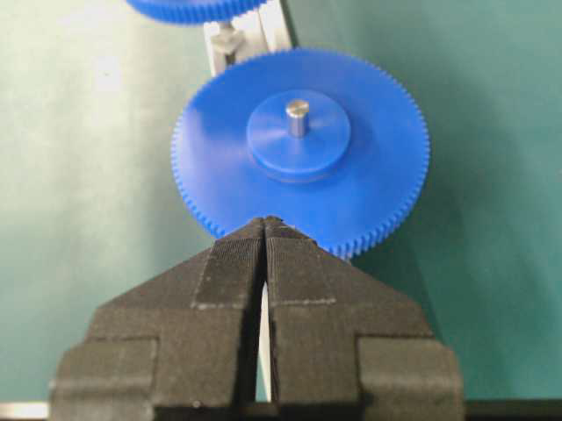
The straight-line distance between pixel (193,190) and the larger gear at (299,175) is 0.061 m.
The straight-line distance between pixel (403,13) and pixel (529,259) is 0.225 m.
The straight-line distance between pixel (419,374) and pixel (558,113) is 0.385 m.
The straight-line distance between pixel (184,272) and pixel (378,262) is 0.259 m.
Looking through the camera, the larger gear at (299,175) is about 0.318 m away.
